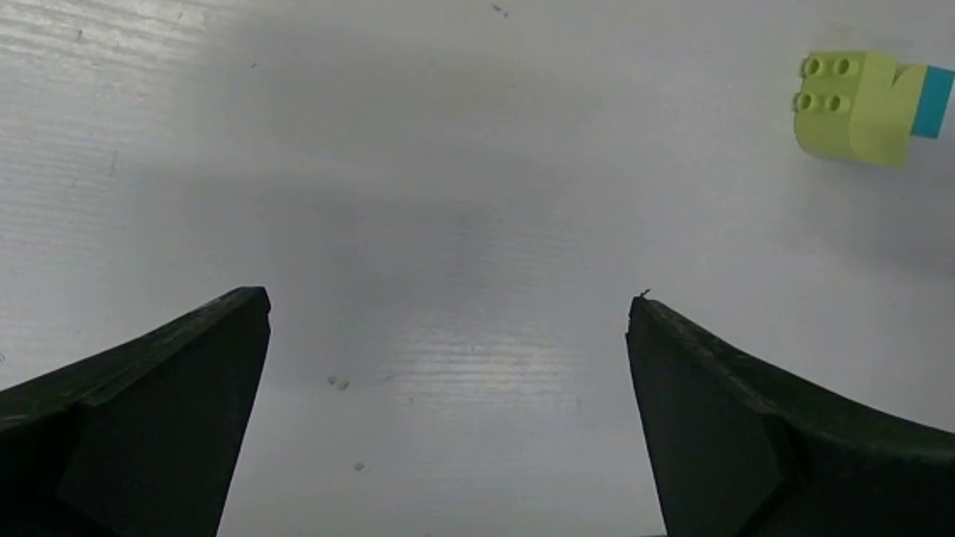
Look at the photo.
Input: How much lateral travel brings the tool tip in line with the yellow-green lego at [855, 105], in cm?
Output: right by 17.3 centimeters
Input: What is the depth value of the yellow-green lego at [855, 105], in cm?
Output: 28.8 centimeters
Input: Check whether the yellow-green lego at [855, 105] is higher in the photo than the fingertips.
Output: yes
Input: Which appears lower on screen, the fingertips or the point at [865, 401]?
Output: the point at [865, 401]
